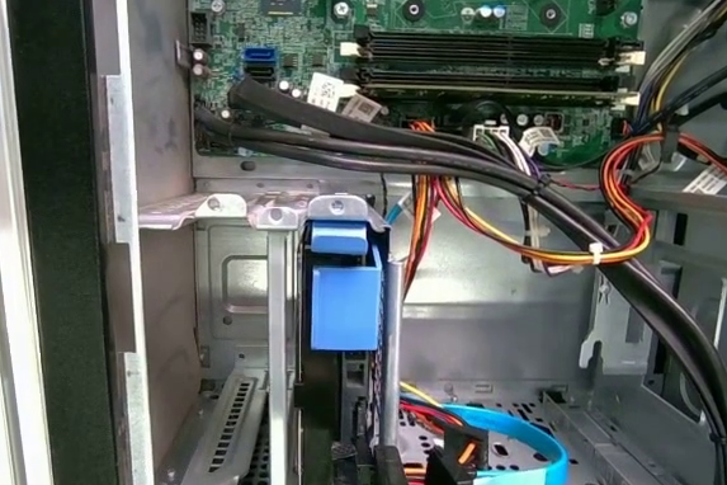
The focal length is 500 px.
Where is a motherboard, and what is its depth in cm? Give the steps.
Position in the image: (434, 29)
Endpoints: (193, 55), (642, 55)
Size in pixels = 642 - 193 = 449 px
Physical size ~ 23.5 cm
Depth = focal length * physical size / size in pixels = 500 * 23.5 / 449 = 26.2 cm
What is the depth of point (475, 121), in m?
0.265
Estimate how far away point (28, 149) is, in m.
0.127
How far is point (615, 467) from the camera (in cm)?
24.1
